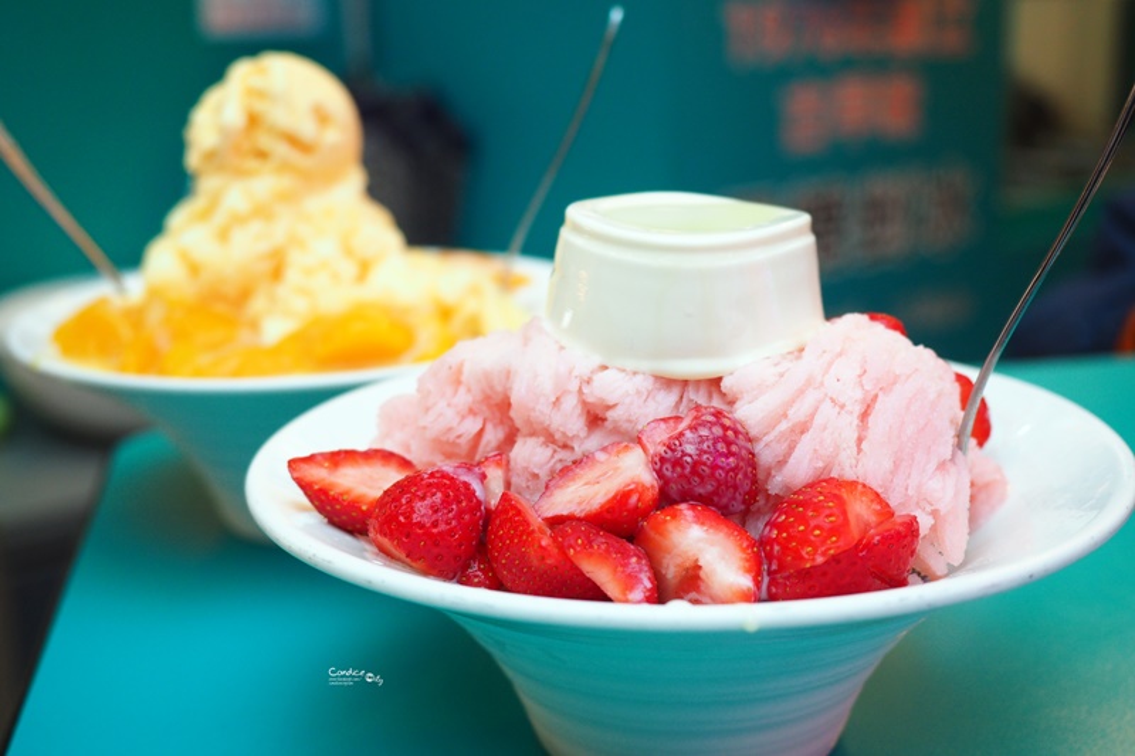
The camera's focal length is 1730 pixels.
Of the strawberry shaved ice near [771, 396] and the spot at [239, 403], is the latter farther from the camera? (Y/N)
Y.
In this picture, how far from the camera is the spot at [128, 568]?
Measured from the camera, the spot at [128, 568] is 508 mm away.
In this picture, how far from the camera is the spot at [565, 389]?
Relative to the camera, the spot at [565, 389] sits at a depth of 406 mm.
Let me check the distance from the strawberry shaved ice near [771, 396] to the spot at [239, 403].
The 3D distance between the strawberry shaved ice near [771, 396] and the spot at [239, 403] comes to 174 mm.
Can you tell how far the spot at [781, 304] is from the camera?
The camera's distance to the spot at [781, 304] comes out to 412 mm.
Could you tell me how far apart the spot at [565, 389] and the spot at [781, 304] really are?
Going straight from the spot at [565, 389] to the spot at [781, 304] covers 55 mm.
